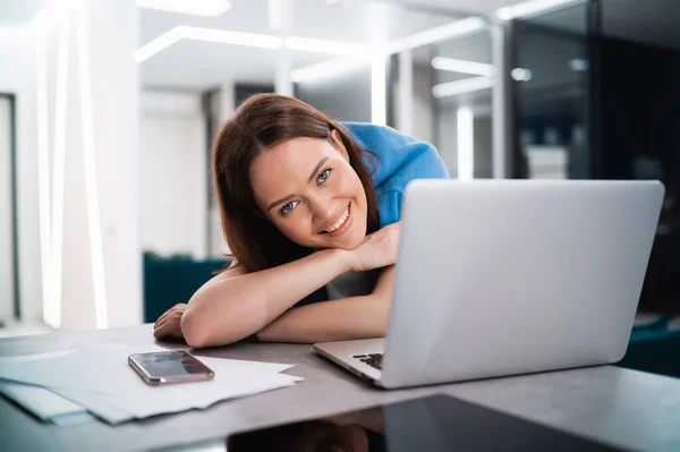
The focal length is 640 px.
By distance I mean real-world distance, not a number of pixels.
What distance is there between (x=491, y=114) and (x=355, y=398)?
5.68 metres

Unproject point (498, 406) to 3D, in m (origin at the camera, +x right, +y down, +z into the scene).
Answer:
(0.19, 0.22, 0.77)

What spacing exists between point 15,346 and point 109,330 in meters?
0.21

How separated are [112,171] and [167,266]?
2036mm

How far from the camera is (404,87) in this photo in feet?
19.4

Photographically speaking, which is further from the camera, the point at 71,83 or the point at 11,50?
the point at 11,50

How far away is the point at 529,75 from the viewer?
6055 mm

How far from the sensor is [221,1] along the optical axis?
4.65m

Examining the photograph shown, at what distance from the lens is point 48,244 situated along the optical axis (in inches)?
232

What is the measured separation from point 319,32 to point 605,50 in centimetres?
258

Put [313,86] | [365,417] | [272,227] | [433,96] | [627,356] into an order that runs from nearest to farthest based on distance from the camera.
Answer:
[365,417] → [627,356] → [272,227] → [313,86] → [433,96]

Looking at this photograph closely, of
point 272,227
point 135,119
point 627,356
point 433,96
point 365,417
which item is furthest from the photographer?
point 433,96

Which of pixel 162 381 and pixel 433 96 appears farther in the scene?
pixel 433 96

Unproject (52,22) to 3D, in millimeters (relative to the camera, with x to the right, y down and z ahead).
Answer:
(-2563, -1820, 5734)

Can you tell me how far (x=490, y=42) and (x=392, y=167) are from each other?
4963 mm

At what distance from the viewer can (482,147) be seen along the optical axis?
6.22 m

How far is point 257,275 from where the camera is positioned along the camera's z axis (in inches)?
48.3

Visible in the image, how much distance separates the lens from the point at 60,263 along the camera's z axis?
5270mm

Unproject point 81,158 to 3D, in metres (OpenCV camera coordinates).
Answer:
(-1.86, -0.49, 4.61)

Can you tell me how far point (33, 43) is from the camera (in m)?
6.36

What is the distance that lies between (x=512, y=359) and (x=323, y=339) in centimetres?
39

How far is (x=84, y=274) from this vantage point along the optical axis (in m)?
4.64

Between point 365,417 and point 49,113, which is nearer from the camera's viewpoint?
point 365,417
